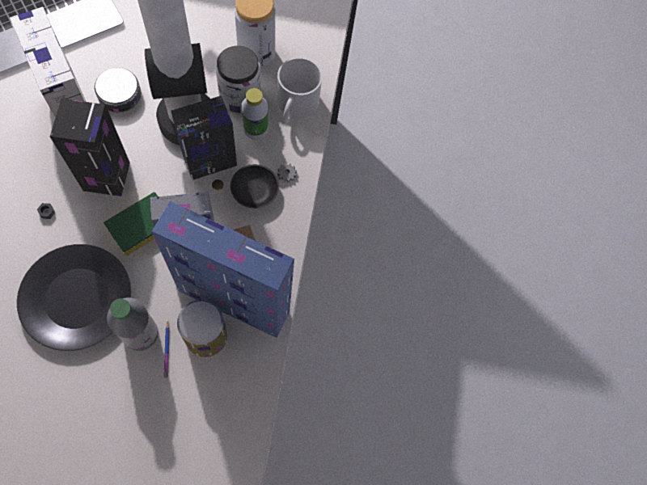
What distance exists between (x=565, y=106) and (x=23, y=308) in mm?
1875

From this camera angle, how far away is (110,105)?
4.240 ft

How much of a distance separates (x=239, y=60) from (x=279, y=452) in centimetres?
109.2

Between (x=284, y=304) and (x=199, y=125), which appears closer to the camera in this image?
(x=284, y=304)

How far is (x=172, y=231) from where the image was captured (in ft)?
3.056

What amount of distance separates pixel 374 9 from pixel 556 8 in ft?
2.231

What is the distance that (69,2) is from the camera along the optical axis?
1.388m

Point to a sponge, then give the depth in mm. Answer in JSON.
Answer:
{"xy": [133, 225], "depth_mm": 1209}

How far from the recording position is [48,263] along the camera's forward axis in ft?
3.893

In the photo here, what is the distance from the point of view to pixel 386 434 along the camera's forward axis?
6.162 ft

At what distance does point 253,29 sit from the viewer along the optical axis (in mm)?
1261

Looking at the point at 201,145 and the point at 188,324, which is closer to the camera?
the point at 188,324

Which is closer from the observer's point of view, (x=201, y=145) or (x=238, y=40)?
(x=201, y=145)

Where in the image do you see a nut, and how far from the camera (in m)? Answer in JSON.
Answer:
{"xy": [43, 208], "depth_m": 1.230}

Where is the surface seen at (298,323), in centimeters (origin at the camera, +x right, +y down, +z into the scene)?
(-7.5, 23.9, 197.3)

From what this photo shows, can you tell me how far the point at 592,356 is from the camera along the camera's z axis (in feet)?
6.564

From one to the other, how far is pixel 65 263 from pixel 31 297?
0.262ft

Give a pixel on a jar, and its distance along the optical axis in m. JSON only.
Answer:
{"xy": [256, 27], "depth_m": 1.257}

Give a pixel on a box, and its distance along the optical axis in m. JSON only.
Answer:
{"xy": [226, 268], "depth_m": 0.928}

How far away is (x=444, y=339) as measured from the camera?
198.7 centimetres

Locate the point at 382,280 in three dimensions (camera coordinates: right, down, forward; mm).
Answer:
(179, 117, 2039)
